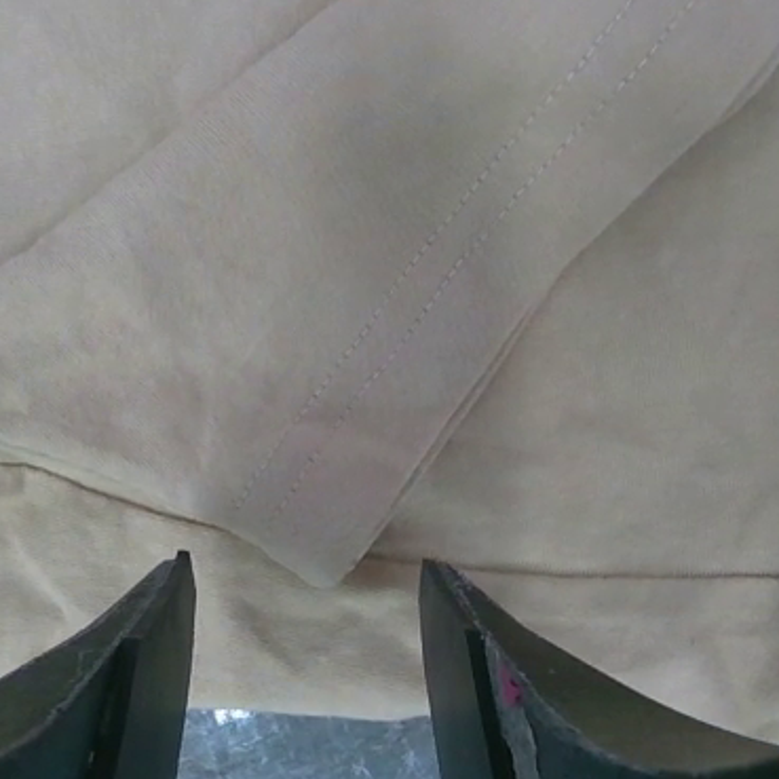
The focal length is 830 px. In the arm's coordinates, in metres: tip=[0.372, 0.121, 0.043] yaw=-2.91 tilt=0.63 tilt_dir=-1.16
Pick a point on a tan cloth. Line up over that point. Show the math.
Tan cloth: pixel (520, 241)
Spot straight below the gripper: (319, 542)
Gap right in the image ≈ 0.038 m
Gap up in the image ≈ 0.059 m
Image right, in the arm's axes = (cos(yaw), sin(yaw)) = (cos(-2.91), sin(-2.91)) = (-0.973, -0.230)
Image up, in the arm's axes = (-sin(yaw), cos(yaw)) = (0.230, -0.973)
Move = gap right × image right + gap up × image up = 0.038 × (-0.973, -0.230) + 0.059 × (0.230, -0.973) = (-0.023, -0.066) m
Goal = tip + move = (0.372, 0.121) + (-0.023, -0.066) = (0.349, 0.055) m
Length of the move = √((-0.023)² + (-0.066)²) = 0.070 m
Lined up before moving (within 0.02 m)? 0.070 ≥ 0.02, so no
